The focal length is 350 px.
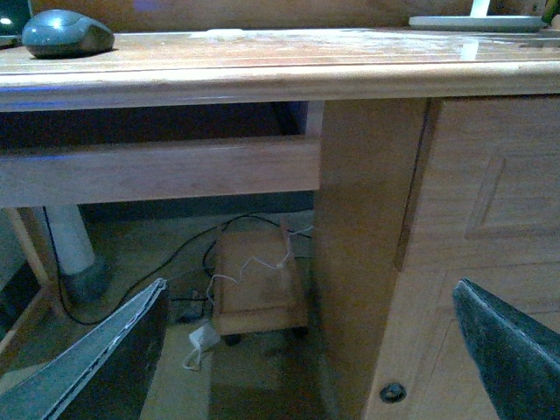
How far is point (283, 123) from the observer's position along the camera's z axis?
315 millimetres

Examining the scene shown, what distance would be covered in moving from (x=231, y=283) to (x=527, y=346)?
1.045m

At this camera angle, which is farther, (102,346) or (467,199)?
(467,199)

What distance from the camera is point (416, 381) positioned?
1.760 ft

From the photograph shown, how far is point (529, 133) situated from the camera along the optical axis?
0.327 meters

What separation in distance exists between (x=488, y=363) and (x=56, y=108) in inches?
12.22

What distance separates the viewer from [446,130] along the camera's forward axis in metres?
0.319

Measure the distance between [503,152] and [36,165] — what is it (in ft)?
1.390

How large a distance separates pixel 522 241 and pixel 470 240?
6.7cm

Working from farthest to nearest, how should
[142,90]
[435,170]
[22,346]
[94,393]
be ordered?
[22,346] → [435,170] → [142,90] → [94,393]

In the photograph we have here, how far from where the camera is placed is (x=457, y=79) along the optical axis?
0.287 m

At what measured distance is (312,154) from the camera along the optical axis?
1.021ft

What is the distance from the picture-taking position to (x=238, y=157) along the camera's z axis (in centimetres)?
30.4

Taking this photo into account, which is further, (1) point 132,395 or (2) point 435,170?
(2) point 435,170

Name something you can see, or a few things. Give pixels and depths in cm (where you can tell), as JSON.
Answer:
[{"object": "small wooden stand", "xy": [256, 285]}, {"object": "mouse", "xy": [67, 34], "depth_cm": 32.5}, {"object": "cabinet door", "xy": [472, 262], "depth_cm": 41.1}]

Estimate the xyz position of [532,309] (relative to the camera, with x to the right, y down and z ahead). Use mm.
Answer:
(341, 129, 466)

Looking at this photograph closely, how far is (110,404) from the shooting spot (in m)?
0.073

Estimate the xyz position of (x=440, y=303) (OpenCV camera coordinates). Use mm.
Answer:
(206, 114, 446)
